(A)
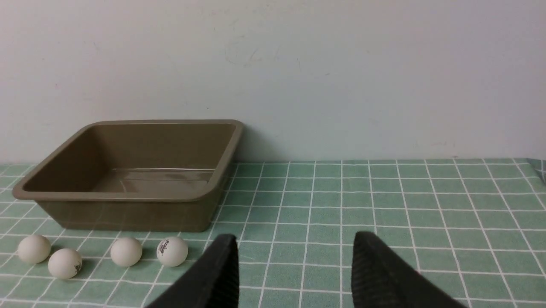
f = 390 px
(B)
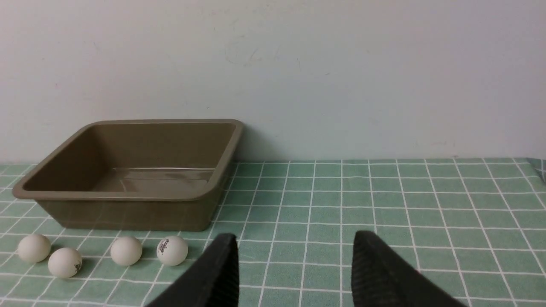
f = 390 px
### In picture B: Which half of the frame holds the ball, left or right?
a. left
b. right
a

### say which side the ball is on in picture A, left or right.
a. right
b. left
b

